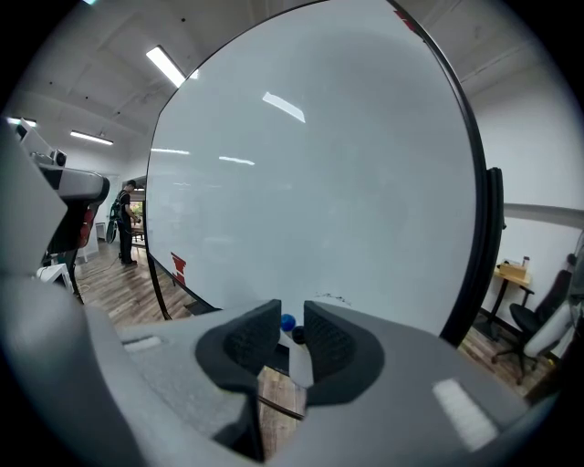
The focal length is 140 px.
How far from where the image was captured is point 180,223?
0.332 meters

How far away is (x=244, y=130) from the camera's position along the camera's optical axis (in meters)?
0.208

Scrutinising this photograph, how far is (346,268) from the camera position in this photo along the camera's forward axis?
165 mm

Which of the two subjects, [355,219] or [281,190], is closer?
[355,219]

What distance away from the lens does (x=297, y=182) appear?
179mm

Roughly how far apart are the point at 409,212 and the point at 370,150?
8.4 cm

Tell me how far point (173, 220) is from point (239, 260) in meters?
0.307

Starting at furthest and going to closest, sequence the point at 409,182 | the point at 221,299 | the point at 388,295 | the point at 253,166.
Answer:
the point at 221,299
the point at 253,166
the point at 388,295
the point at 409,182

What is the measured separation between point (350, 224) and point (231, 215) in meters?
0.199

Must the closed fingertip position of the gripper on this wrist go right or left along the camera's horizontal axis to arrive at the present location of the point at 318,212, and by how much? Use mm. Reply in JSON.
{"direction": "right", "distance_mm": 39}

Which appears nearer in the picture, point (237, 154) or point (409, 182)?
point (409, 182)

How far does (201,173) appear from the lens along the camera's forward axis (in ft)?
0.887

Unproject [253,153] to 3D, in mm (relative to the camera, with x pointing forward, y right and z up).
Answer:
(204, -65, 128)

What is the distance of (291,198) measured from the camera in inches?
7.28

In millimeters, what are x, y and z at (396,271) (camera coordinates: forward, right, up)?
(139, 124, -48)

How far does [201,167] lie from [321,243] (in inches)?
12.36

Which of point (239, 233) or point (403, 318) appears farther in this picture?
point (239, 233)

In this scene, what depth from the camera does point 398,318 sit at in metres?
0.139

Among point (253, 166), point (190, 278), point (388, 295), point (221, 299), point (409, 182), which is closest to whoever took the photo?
point (409, 182)

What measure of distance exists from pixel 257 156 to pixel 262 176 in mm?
37

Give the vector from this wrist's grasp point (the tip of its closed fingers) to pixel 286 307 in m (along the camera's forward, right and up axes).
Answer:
(0.102, -0.004, -0.072)

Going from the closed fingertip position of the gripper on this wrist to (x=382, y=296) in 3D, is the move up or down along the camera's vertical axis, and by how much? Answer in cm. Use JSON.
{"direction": "down", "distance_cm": 3.1}

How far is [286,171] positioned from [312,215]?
0.242 ft

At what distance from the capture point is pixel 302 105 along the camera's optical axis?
16.1 cm

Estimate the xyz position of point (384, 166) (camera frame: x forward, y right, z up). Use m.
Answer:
(0.133, 0.106, 0.075)

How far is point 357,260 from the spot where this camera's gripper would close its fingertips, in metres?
0.102

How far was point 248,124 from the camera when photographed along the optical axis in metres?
0.202
